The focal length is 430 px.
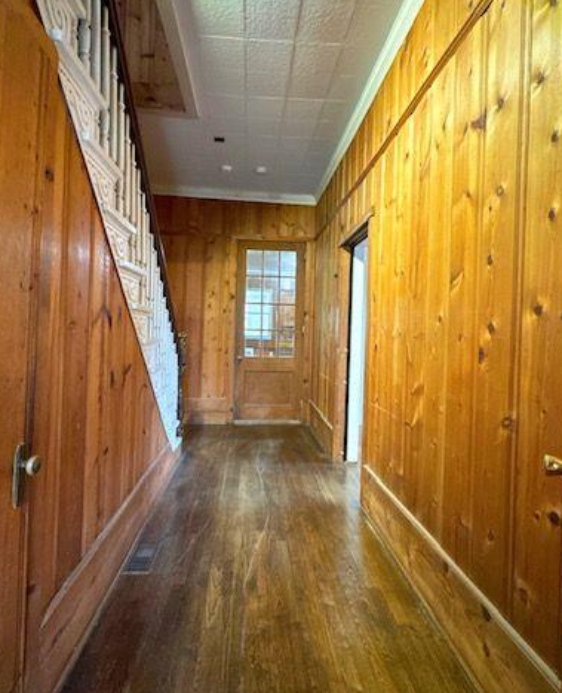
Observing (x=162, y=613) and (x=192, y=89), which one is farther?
(x=192, y=89)

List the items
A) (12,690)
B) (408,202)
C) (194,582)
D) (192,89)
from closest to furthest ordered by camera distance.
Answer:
(12,690) → (194,582) → (408,202) → (192,89)

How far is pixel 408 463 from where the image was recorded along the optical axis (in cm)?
211

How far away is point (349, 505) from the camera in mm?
2909

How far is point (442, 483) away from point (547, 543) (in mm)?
631

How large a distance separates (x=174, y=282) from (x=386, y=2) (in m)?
3.93

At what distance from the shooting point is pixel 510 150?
4.55 ft

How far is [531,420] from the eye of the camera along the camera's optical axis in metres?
1.20

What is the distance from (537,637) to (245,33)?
3195 mm

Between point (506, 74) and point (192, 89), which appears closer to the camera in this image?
point (506, 74)

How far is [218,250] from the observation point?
5740mm

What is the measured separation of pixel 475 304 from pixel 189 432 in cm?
415

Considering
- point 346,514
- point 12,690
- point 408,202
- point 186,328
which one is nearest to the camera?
point 12,690

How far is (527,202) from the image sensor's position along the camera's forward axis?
1.28 metres

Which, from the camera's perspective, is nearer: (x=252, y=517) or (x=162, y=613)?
(x=162, y=613)

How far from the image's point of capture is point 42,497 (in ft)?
3.98

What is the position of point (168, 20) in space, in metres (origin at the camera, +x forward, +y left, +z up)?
(2.55, 0.64, 1.83)

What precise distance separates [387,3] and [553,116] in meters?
1.67

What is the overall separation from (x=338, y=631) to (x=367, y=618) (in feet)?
0.51

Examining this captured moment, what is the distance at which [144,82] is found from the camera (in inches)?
127

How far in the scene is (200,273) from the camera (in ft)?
18.7

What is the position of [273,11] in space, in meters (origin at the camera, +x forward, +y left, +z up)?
(2.48, 0.04, 1.82)

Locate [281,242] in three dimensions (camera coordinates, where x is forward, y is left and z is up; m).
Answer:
(5.81, 0.00, 1.36)
